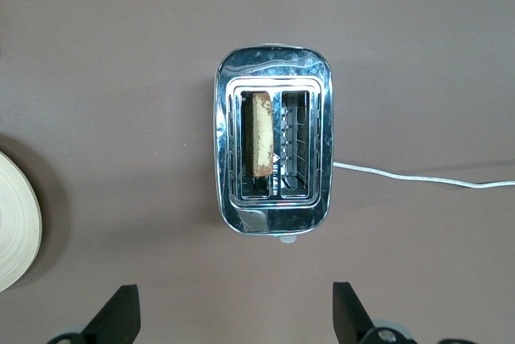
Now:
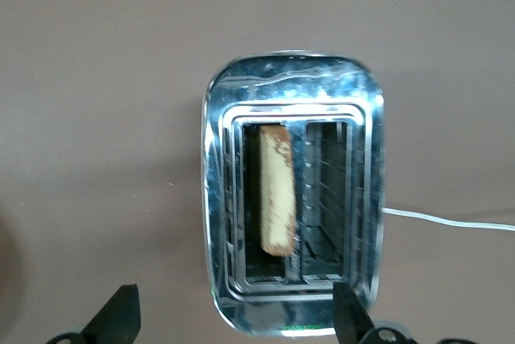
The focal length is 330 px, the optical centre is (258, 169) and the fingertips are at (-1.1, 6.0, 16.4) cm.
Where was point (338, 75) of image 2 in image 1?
[303, 60]
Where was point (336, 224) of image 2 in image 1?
[304, 163]
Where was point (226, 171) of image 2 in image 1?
[230, 122]
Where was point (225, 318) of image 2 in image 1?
[228, 223]
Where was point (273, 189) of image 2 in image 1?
[260, 128]
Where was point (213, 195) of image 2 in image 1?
[221, 137]
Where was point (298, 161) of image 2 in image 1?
[276, 116]
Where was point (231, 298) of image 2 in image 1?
[232, 208]
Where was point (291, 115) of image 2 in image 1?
[272, 86]
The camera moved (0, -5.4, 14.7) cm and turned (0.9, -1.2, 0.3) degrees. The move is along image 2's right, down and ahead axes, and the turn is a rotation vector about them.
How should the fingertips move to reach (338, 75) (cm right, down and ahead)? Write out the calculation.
Match in image 1: (303, 60)
Lens distortion: small
With the camera's turn undone = (303, 60) rotated by (-0.9, 1.2, -0.3) degrees = (309, 65)
Disparity in x = 309 - 338 = -29 px
Pixels from centre = 309 - 258 = 51 px
Depth = (focal length * move right - pixels from centre * move ahead) / disparity = (330 * 0 - 51 * 14.7) / (-29) = (0 - 749.7) / (-29) = -749.7 / (-29) = 25.9 cm
Right of the camera = (x - centre x) * depth / focal length = (338 - 258) * 25.9 / 330 = 6.3 cm
Down from the camera = (y - centre y) * depth / focal length = (75 - 169) * 25.9 / 330 = -7.4 cm
From the fingertips = (right, down, depth) - fingertips = (6.3, -7.4, 25.9) - (-1.1, 6.0, 16.4) = (7.4, -13.4, 9.5) cm
Would closing now pinch that exact spot? no
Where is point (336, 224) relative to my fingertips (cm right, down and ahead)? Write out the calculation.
Match in image 1: (304, 163)
Lens distortion: small
With the camera's turn undone = (304, 163) rotated by (-0.9, 1.2, -0.3) degrees = (311, 168)
Disparity in y = 168 - 224 = -56 px
Pixels from centre = 168 - 169 = -1 px
Depth = (focal length * move down - pixels from centre * move ahead) / disparity = (330 * (-5.4) - (-1) * 14.7) / (-56) = (-1782 - (-14.7)) / (-56) = -1767.3 / (-56) = 31.6 cm
Right of the camera = (x - centre x) * depth / focal length = (336 - 258) * 31.6 / 330 = 7.5 cm
Down from the camera = (y - centre y) * depth / focal length = (224 - 169) * 31.6 / 330 = 5.3 cm
From the fingertips = (right, down, depth) - fingertips = (7.5, 5.3, 31.6) - (-1.1, 6.0, 16.4) = (8.6, -0.7, 15.2) cm
Would closing now pinch that exact spot? no
